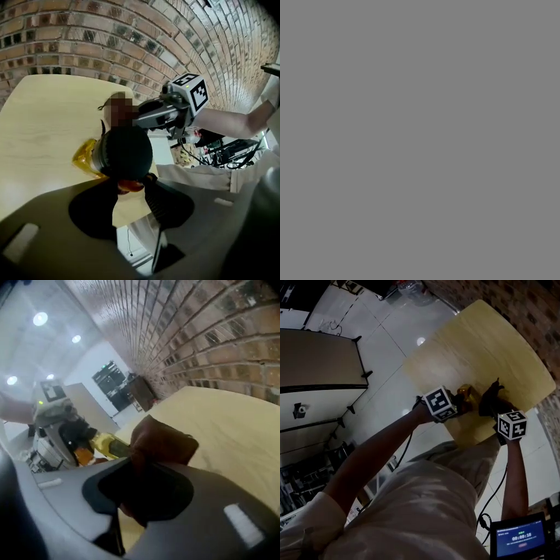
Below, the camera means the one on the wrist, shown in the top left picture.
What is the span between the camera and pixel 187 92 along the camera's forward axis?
0.424 feet

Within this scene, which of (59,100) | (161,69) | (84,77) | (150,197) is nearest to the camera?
(150,197)

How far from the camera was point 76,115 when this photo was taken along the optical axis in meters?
0.220

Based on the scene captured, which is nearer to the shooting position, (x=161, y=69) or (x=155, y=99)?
(x=155, y=99)

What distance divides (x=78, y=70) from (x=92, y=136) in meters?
0.354

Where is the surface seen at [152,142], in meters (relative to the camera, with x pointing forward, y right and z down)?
(1.490, 0.233, 0.045)

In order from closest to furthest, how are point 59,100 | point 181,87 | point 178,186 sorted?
point 178,186 < point 181,87 < point 59,100

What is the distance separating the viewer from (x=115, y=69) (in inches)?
12.79

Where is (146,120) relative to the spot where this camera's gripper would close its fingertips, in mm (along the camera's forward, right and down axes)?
(50, 18, -89)

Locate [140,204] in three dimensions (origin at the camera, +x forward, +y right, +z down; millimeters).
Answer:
(224, 5, 203)

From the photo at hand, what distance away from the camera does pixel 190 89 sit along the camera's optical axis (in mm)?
127

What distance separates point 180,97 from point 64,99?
14.39 inches

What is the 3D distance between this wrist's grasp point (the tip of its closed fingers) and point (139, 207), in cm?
19.4

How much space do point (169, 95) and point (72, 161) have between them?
0.292 metres

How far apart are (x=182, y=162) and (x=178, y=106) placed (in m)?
1.673

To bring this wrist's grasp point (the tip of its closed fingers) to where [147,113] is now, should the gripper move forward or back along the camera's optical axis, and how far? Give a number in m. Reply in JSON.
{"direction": "forward", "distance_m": 0.054}

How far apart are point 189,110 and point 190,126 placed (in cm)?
4.5

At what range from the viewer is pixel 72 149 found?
0.179 meters

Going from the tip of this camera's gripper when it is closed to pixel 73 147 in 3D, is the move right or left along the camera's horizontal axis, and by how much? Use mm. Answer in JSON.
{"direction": "left", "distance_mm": 176}

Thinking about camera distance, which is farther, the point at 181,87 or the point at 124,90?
the point at 124,90

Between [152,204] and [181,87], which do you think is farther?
[181,87]

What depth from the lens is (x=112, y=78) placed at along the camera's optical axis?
1.210 feet

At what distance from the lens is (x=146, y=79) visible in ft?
1.411

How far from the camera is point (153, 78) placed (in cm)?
43.7

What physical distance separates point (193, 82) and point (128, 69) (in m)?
0.374

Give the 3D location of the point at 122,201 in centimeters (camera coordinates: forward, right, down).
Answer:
(20.0, -4.6, 17.5)

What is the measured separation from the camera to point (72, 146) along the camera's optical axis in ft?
0.598
